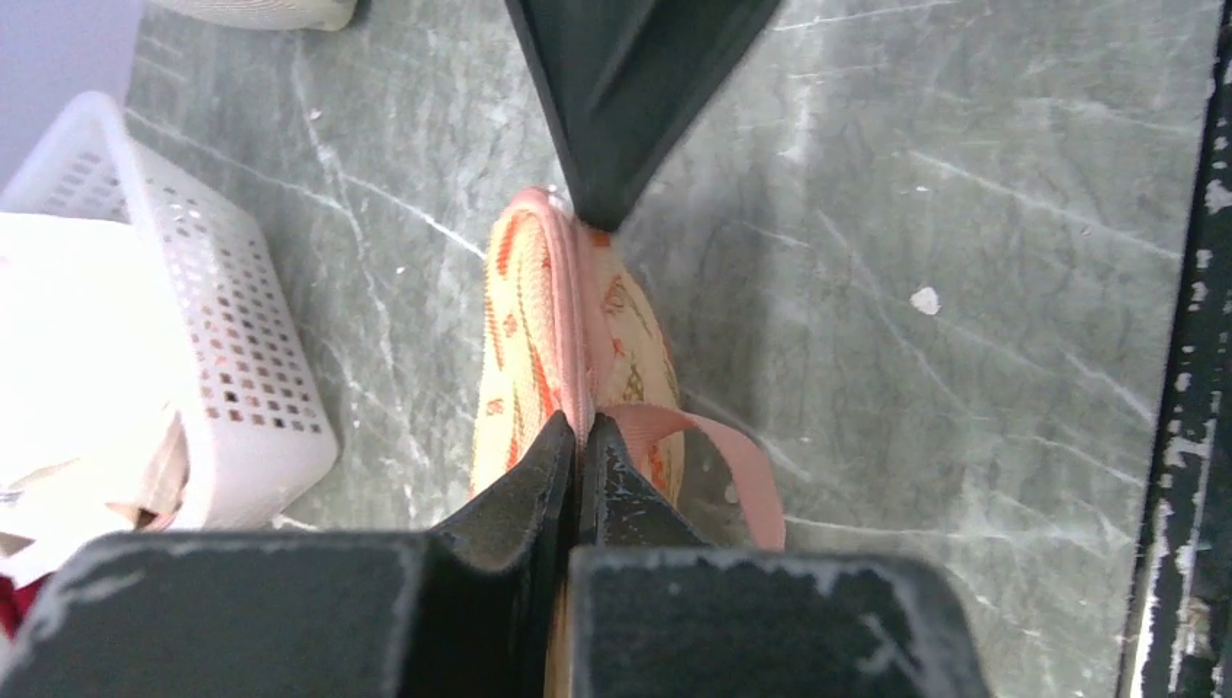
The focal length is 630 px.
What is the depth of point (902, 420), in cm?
23.5
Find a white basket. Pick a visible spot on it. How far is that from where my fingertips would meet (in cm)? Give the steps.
Where the fingertips would meet: pixel (588, 426), depth ≈ 14.9 cm
White basket: pixel (92, 175), depth ≈ 36.8 cm
Forward = object depth − fingertip depth = 36.8 − 14.9 = 21.9 cm
Right of the fingertips ≈ -30.4 cm
Down from the fingertips ≈ -12.3 cm
Straight-line distance = √(forward² + right² + down²) = √(21.9² + (-30.4)² + (-12.3)²) = 39.4 cm
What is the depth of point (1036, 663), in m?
0.21
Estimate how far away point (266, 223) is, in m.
0.42
